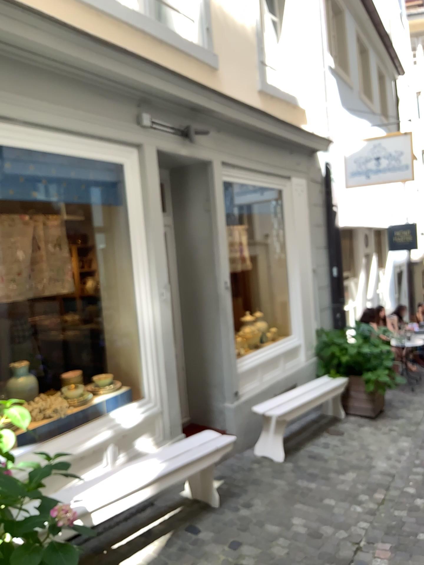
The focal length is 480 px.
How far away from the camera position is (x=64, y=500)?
2.27 m

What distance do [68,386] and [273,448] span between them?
1.93 meters

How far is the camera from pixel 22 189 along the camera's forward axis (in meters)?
2.95

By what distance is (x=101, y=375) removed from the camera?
3.79 meters

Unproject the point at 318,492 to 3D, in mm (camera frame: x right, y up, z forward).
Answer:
(799, -1607, 3652)

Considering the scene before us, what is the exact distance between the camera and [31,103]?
9.07ft

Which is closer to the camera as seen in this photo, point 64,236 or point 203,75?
point 64,236

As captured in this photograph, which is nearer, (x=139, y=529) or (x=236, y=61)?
(x=139, y=529)

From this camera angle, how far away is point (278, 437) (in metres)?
4.34

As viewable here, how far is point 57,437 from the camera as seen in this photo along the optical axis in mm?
2951

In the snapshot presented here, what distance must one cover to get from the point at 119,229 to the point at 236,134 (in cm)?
173

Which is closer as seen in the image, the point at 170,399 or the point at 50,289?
the point at 50,289

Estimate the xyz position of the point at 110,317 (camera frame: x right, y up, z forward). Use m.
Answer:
(-0.82, -0.29, 3.83)

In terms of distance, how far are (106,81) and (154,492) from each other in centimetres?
264

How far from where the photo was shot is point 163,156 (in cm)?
392

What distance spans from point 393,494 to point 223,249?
2.42 meters

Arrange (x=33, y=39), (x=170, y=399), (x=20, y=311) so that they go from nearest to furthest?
1. (x=33, y=39)
2. (x=20, y=311)
3. (x=170, y=399)

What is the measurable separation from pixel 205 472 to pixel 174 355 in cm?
146

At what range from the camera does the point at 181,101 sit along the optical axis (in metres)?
3.82

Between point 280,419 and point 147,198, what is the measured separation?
2.36 metres

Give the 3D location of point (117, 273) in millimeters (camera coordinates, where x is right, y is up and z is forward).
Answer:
(-749, 56, 3758)

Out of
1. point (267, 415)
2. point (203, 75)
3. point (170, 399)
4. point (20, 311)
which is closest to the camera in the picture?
point (20, 311)

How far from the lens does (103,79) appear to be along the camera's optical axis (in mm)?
3176
